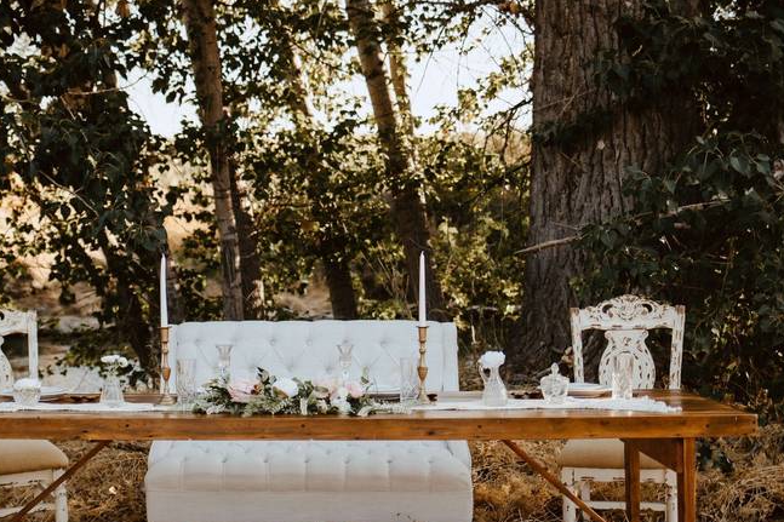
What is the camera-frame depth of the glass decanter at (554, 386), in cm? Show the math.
Edge pixels: (555, 362), (555, 404)
True span across the view ~ 12.9 cm
Span in the image = 404 - 362 = 42 px
Focal length ~ 870 px
Distance from the camera = focal length * true span / span in the image = 870 * 12.9 / 42 = 267.2 cm
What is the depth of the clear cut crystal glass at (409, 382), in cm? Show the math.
Edge pixels: (409, 358), (409, 405)
True span across the view ~ 14.6 cm
Span in the image = 405 - 358 = 47 px
Distance from the camera = focal length * true span / span in the image = 870 * 14.6 / 47 = 270.3 cm
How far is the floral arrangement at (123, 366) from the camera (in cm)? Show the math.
Edge pixels: (99, 360), (143, 373)
True span across the view ~ 22.8 cm
Span in the image = sqrt((143 - 99)**2 + (373 - 360)**2) = 46 px
Distance from the camera = focal length * true span / span in the image = 870 * 22.8 / 46 = 431.2 cm
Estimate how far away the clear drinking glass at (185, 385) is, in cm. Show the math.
Edge pixels: (185, 358), (187, 404)
True span across the view ~ 14.5 cm
Span in the image = sqrt((187 - 185)**2 + (404 - 358)**2) = 46 px
Distance from the camera = focal length * true span / span in the image = 870 * 14.5 / 46 = 274.2 cm
